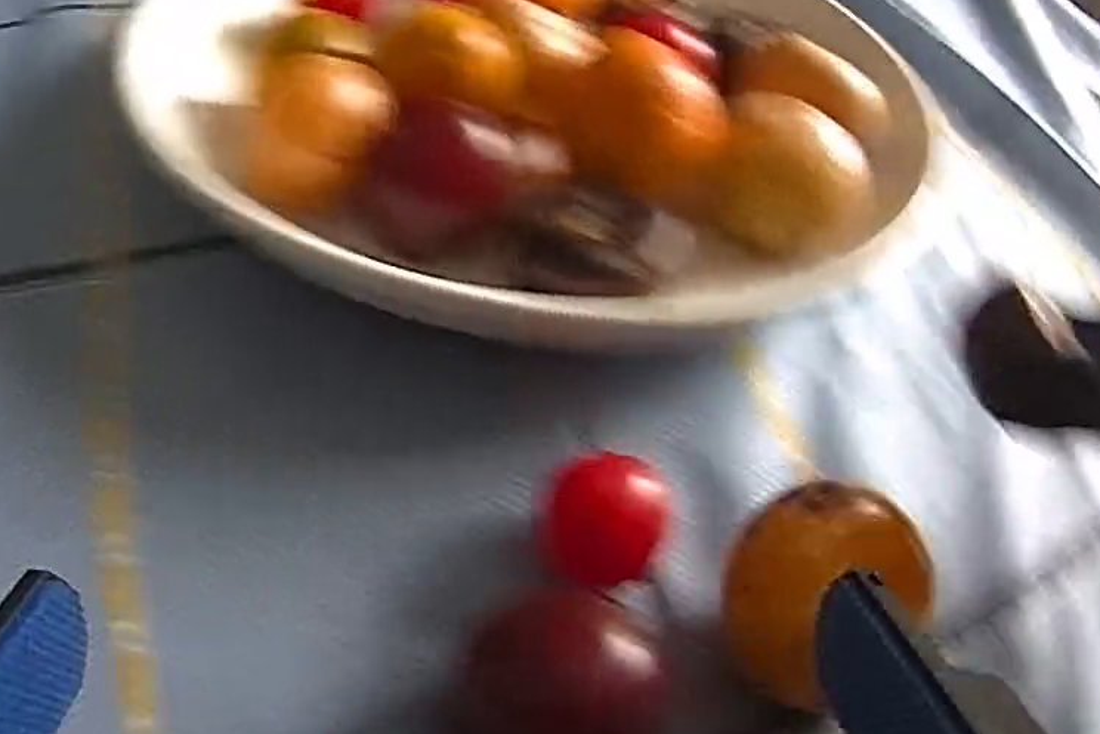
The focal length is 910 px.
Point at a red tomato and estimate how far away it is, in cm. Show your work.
Pixel: (603, 506)
Endpoints: (547, 491), (658, 547)
Size in the image = sqrt((658 - 547)^2 + (547 - 491)^2) = 124 px
Physical size: about 2.5 cm
Distance = focal length * physical size / size in the image = 910 * 2.5 / 124 = 18.3 cm
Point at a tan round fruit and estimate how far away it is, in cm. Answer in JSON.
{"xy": [793, 179], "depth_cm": 22.2}
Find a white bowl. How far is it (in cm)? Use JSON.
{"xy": [184, 59], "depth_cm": 26.1}
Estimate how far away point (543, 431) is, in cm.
20.7
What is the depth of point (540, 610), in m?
0.144
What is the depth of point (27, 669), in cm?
9.4
